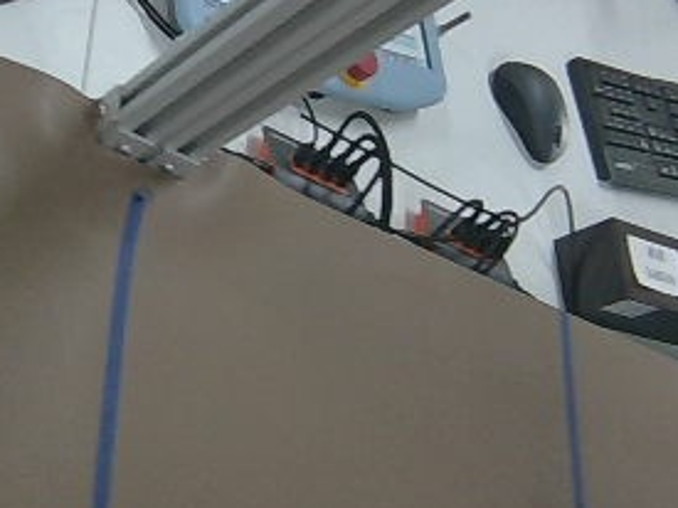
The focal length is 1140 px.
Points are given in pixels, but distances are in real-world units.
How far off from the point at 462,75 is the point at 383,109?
15.7cm

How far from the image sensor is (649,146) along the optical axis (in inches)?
51.80

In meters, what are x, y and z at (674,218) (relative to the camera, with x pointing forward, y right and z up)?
(1.320, 0.364, 0.041)

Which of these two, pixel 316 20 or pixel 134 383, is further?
pixel 134 383

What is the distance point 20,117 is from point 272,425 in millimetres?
238

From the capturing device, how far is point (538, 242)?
3.713 ft

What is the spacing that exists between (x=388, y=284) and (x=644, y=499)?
28.5 cm

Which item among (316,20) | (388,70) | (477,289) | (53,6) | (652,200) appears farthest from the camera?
(652,200)

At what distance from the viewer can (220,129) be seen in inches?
25.57

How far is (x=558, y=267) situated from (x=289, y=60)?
0.611 metres

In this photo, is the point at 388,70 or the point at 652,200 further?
the point at 652,200

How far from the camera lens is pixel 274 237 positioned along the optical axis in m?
0.749

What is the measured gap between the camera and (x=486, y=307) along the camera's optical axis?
87.7 cm

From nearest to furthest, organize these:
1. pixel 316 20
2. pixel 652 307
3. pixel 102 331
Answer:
pixel 316 20, pixel 102 331, pixel 652 307

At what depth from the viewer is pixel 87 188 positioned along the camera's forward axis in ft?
2.155

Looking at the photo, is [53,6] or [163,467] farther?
[53,6]

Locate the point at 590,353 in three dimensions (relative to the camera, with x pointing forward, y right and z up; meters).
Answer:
(0.946, 0.196, -0.078)

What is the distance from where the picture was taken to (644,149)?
1.305 m

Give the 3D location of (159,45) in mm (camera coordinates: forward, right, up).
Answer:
(878, -140, 163)

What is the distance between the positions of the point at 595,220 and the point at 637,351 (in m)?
0.249

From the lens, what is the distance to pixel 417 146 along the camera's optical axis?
105.7 cm

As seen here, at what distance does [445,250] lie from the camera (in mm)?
968

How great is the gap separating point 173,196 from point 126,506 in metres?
0.193
